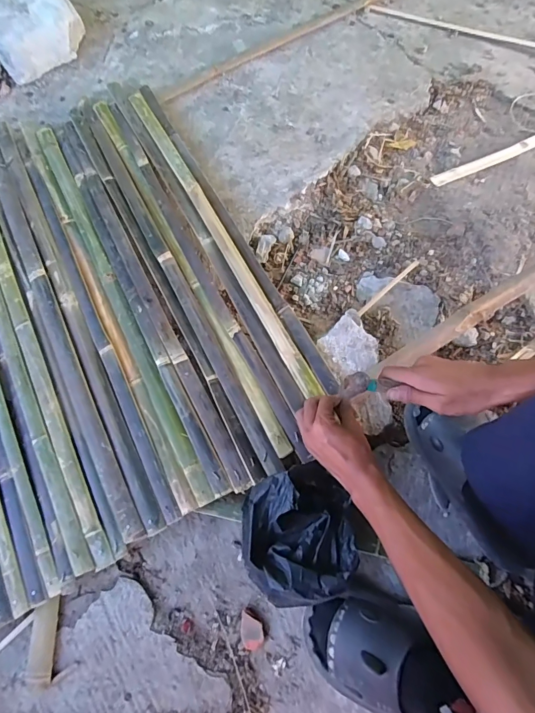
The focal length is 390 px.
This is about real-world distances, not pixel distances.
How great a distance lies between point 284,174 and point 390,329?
1.348 feet

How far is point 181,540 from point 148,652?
0.16 m

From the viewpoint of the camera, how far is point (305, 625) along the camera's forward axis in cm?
56.7

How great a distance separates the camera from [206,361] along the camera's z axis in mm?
656

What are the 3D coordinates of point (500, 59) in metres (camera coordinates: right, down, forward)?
(0.590, -0.756, 0.992)

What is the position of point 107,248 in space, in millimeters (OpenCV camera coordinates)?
(-313, -213, 749)

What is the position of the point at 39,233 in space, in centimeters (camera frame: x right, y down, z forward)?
(-46.4, -25.1, 77.2)

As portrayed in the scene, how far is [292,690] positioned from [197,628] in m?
0.16

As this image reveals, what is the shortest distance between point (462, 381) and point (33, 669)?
0.73 meters

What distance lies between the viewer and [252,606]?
1.993 ft

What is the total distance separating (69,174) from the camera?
82.2 centimetres

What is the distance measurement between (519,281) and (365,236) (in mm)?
294

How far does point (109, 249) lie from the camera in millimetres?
747

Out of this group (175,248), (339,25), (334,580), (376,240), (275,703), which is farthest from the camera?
(339,25)

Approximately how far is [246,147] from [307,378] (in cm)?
57.9

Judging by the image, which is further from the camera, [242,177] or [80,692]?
[242,177]

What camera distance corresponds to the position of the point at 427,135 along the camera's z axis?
0.91 metres

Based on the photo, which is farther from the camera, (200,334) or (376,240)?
(376,240)

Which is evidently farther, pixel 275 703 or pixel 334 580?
pixel 275 703

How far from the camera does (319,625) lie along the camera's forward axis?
0.56m

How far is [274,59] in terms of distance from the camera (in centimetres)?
96.2

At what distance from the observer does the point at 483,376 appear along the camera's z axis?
48.8 cm

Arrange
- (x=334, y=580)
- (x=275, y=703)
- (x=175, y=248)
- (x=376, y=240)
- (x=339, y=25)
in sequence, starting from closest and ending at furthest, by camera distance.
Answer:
1. (x=334, y=580)
2. (x=275, y=703)
3. (x=175, y=248)
4. (x=376, y=240)
5. (x=339, y=25)
